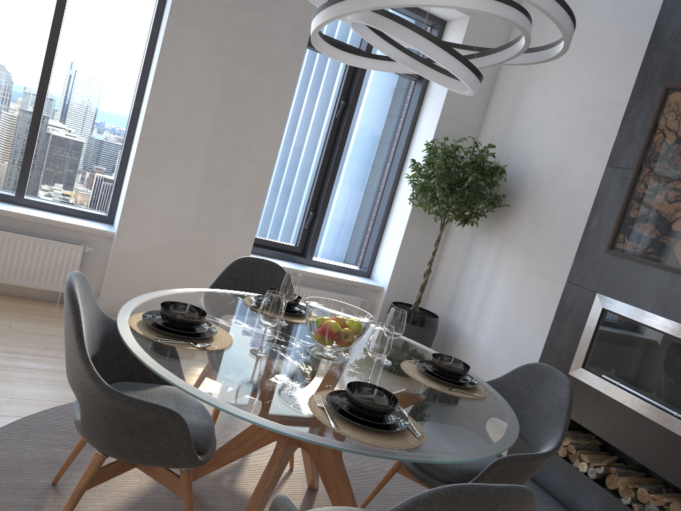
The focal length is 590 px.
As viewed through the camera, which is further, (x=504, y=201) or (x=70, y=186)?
(x=504, y=201)

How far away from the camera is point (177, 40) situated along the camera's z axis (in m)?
4.05

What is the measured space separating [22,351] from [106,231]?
3.78 feet

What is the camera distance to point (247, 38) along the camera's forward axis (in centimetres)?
423

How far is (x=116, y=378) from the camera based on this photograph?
2.22m

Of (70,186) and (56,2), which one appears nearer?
(56,2)

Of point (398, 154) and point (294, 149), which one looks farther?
point (398, 154)

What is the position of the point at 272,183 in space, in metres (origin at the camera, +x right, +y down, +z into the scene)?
(-0.58, -0.61, 5.05)

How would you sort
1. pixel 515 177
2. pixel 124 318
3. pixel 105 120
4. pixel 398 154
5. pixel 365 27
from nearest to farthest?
pixel 124 318 → pixel 365 27 → pixel 105 120 → pixel 515 177 → pixel 398 154

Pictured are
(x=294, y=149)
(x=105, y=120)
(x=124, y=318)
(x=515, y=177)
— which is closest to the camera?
(x=124, y=318)

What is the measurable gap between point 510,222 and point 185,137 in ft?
8.38

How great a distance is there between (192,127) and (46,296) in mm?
1601

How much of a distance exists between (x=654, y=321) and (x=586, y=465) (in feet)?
2.92

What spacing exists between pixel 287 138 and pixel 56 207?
1884mm

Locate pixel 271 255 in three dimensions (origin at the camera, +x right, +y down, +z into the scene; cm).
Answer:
(-59, 0, 507)

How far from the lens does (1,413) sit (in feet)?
8.68

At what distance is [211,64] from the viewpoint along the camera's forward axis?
418 centimetres

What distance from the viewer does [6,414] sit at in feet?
8.69

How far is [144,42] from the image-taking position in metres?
4.39

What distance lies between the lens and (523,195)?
4590 millimetres

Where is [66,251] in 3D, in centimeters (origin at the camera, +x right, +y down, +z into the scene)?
(-192, -3, 412)

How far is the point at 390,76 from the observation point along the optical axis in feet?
17.2

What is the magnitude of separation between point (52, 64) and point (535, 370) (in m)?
3.69
